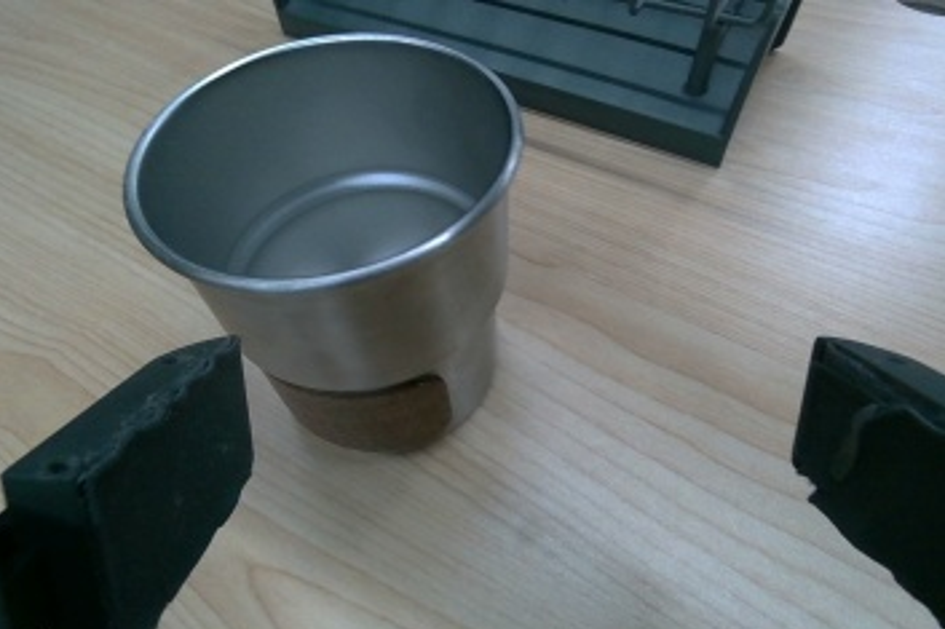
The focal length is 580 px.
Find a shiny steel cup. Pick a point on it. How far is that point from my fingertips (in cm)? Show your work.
Where the fingertips would meet: at (518, 354), depth ≈ 11.2 cm
Shiny steel cup: at (322, 167), depth ≈ 16.1 cm
Ahead = object depth - fingertip depth = 16.1 - 11.2 = 4.9 cm
Right of the fingertips ≈ -5.0 cm
Down from the fingertips ≈ -4.9 cm
Straight-line distance = √(ahead² + right² + down²) = √(4.9² + (-5.0)² + (-4.9)²) = 8.5 cm
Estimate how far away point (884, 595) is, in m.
0.137
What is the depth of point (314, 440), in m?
0.169
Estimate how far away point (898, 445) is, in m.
0.069
